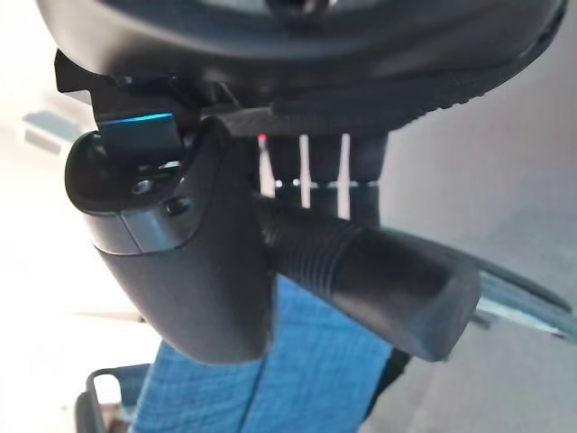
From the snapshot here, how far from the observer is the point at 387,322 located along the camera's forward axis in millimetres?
79

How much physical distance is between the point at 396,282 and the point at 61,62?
3.75 inches

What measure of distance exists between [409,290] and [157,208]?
2.59 inches

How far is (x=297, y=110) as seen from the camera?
6.8cm

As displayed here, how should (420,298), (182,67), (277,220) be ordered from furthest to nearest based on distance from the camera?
(277,220), (420,298), (182,67)

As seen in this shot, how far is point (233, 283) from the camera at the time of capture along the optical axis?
7.0 centimetres

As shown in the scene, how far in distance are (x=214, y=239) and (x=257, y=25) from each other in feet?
0.14

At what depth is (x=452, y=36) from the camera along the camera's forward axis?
47 mm

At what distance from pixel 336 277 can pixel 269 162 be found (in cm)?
7.0

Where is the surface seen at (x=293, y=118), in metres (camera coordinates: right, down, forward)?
(0.002, -0.029, 0.075)

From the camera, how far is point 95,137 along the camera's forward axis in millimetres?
63

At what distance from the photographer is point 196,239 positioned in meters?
0.06

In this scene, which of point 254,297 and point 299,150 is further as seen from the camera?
point 299,150

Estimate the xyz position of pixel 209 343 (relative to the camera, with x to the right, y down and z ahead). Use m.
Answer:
(-0.023, 0.035, 0.079)

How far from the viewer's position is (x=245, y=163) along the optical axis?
78 millimetres

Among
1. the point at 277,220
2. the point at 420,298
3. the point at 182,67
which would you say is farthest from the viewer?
the point at 277,220

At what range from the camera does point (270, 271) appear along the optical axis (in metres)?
0.09

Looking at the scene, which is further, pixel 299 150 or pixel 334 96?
pixel 299 150

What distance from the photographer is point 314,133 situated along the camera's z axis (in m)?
0.09

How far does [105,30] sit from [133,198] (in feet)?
0.09

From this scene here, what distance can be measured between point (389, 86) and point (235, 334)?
7.5 cm

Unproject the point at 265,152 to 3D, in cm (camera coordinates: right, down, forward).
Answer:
(-1.0, -3.4, 13.0)

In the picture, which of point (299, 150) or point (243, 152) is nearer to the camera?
point (243, 152)
